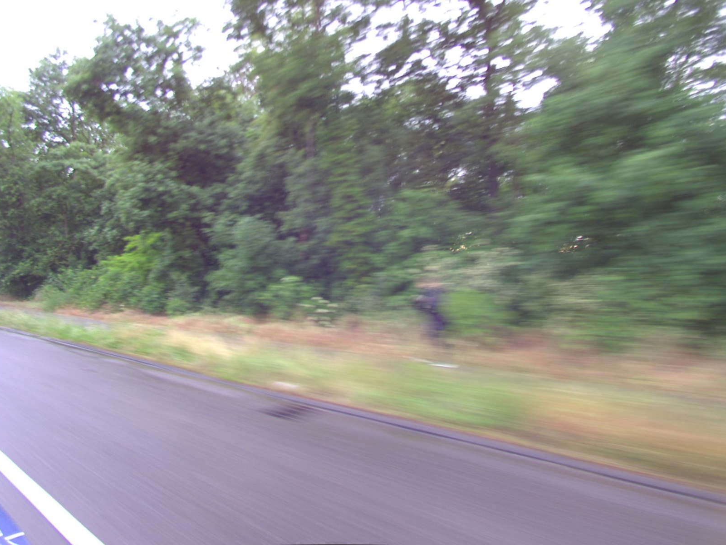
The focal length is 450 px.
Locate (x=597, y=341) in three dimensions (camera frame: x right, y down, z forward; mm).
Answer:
(4497, 1280, 8995)

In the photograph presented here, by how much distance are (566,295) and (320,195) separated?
10036 millimetres

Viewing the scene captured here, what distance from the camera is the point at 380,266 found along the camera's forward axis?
1510 centimetres

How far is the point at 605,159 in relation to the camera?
35.5 feet

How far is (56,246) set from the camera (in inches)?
1288

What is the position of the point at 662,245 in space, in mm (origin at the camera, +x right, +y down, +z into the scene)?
(5856, -525, 9261)

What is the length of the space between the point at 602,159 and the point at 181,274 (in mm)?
17489

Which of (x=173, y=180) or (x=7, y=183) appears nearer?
(x=173, y=180)

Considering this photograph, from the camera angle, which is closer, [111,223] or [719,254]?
[719,254]

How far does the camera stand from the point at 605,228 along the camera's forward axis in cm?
989

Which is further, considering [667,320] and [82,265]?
[82,265]

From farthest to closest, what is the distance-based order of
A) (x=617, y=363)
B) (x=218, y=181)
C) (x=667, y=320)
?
(x=218, y=181) > (x=667, y=320) > (x=617, y=363)

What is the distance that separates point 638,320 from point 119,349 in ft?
35.2

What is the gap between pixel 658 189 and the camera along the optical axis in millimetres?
9402

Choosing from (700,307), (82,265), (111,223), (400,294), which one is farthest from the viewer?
(82,265)

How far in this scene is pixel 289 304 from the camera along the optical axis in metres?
14.5

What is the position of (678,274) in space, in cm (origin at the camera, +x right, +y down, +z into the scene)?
(597, 4, 896)

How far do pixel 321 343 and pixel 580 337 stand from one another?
6.03 metres

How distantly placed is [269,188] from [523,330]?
17.5 metres

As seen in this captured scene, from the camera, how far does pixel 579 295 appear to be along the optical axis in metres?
10.0

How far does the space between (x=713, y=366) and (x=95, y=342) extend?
1267 cm

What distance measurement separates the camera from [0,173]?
111ft

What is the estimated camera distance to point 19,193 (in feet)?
103
